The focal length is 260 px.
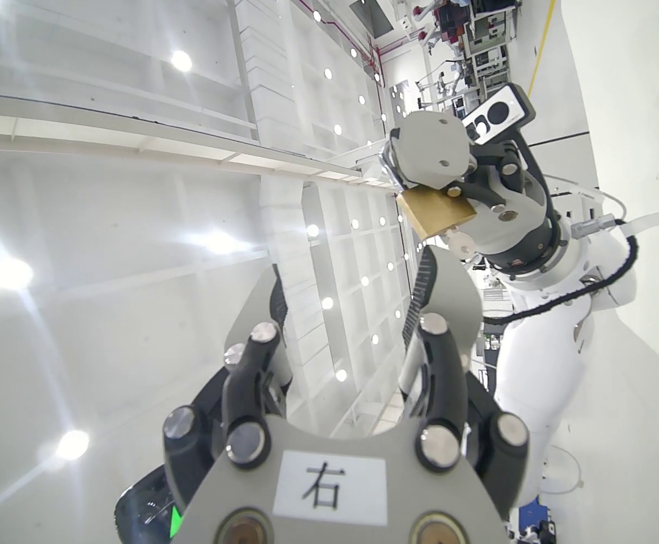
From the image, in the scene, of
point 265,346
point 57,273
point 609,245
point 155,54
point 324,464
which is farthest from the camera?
point 155,54

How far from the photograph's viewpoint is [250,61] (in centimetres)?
363.5

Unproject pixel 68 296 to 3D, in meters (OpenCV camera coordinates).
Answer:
(-2.188, 0.207, 2.039)

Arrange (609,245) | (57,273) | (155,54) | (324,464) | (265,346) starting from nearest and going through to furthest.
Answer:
(324,464)
(265,346)
(609,245)
(57,273)
(155,54)

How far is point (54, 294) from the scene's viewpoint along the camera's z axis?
1961mm

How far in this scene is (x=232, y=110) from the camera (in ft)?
12.105

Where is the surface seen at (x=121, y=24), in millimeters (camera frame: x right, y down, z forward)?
(-2332, -2767, 2510)

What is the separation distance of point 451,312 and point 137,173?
137.88 inches

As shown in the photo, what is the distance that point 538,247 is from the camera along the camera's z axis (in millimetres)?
217

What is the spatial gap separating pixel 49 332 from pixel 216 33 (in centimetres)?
442.7

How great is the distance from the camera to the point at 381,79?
6.588m

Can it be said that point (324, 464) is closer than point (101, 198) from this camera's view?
Yes

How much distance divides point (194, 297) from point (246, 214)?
1.391 m

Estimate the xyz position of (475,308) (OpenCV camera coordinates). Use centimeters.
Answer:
(5.7, 1.4, 10.2)

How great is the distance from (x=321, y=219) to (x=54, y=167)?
11.665 feet

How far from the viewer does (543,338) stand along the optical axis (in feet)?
1.003

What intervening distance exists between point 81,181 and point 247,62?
2911 mm

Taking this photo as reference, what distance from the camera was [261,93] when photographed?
369.1cm

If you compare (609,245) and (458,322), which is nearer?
(458,322)

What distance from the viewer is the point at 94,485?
2063 mm

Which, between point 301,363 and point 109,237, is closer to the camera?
point 109,237

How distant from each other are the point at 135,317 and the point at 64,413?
38.03 inches

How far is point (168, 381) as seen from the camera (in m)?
2.801
